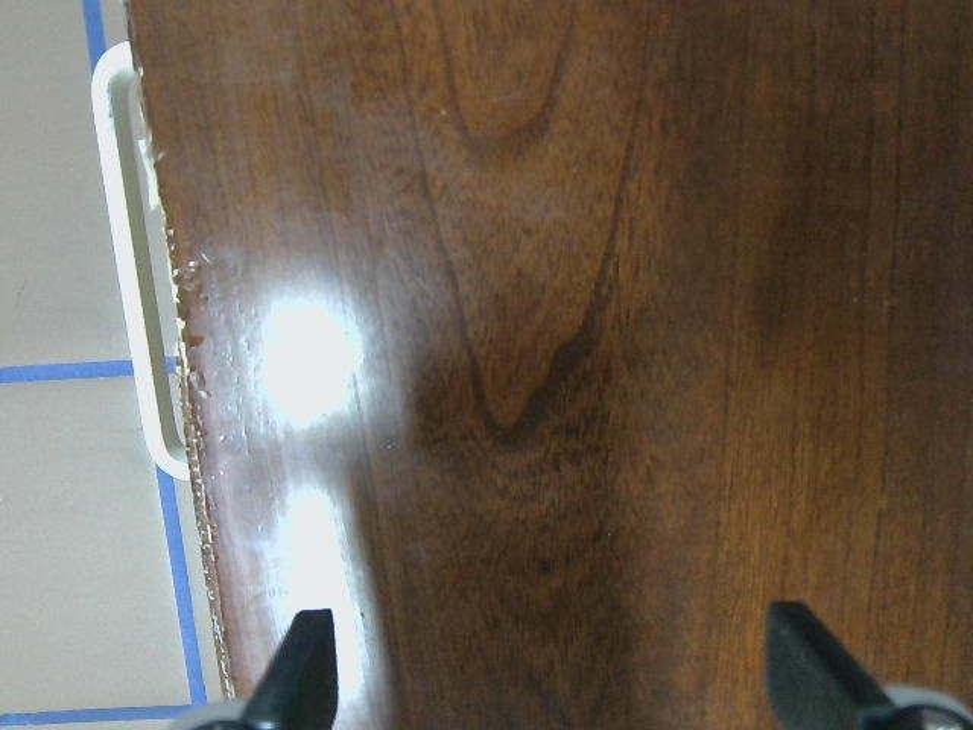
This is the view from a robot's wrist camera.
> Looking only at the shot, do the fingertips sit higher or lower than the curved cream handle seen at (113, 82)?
Lower
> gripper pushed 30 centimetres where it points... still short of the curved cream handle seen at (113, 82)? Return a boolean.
False
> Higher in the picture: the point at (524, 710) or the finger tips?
The finger tips
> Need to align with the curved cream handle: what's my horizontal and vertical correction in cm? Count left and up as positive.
[15.2, 15.0]
